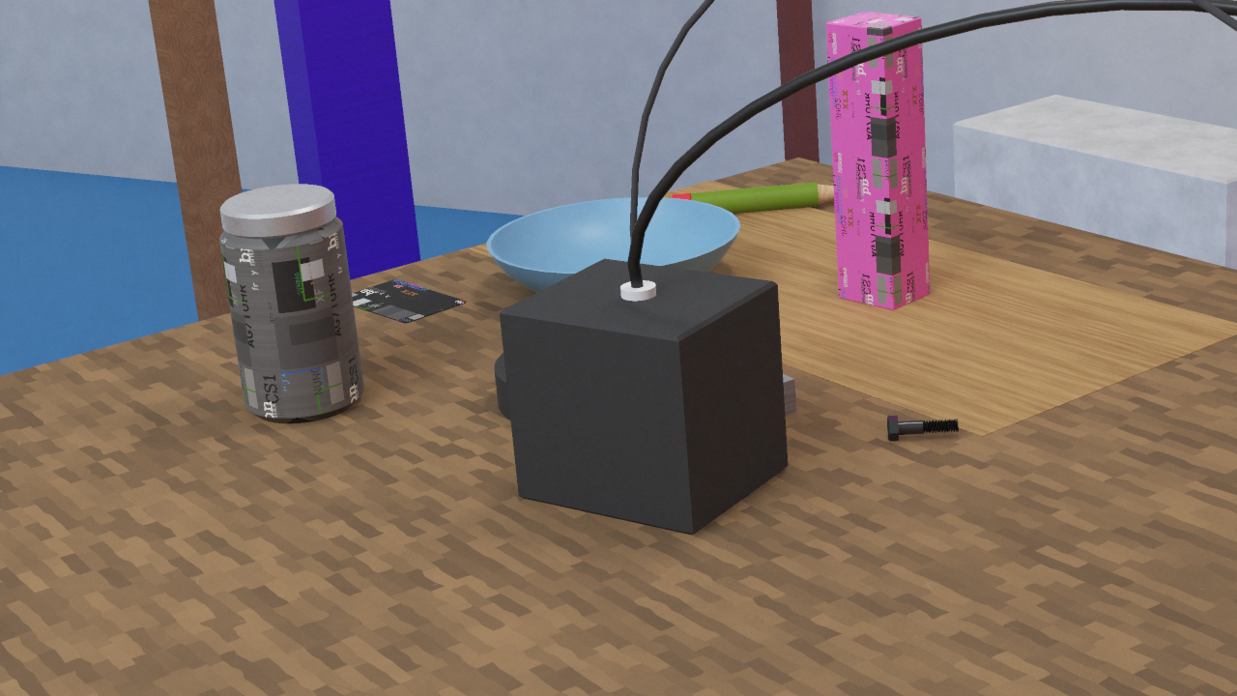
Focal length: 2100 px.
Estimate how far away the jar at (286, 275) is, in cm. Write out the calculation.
Actual size ≈ 14.4 cm
Opposite edges: (274, 185), (306, 422)
Size in pixels = √((306 - 274)² + (422 - 185)²) = 239 px
Depth = focal length · actual size / size in pixels = 2100 · 14.4 / 239 = 126.5 cm
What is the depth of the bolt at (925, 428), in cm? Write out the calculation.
Actual size ≈ 4.0 cm
Opposite edges: (887, 428), (958, 428)
Size in pixels = 958 - 887 = 71 px
Depth = focal length · actual size / size in pixels = 2100 · 4.0 / 71 = 118.3 cm
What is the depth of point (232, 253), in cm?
124.0
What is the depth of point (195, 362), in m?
1.39
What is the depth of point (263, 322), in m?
1.25
